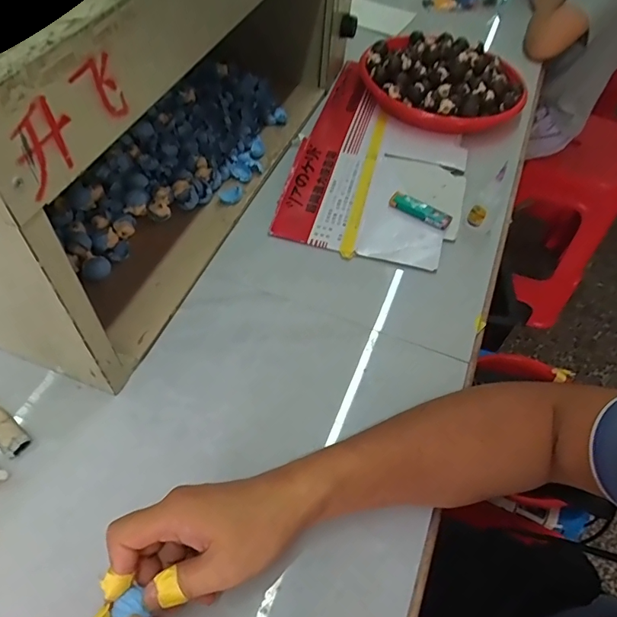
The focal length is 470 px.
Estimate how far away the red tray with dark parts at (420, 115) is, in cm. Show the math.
Opposite edges: (358, 66), (524, 106)
Real size ≈ 26.2 cm
Size in pixels = √((524 − 358)² + (106 − 66)²) = 171 px
Distance = focal length × real size ÷ size in pixels = 470 × 26.2 ÷ 171 = 72.0 cm
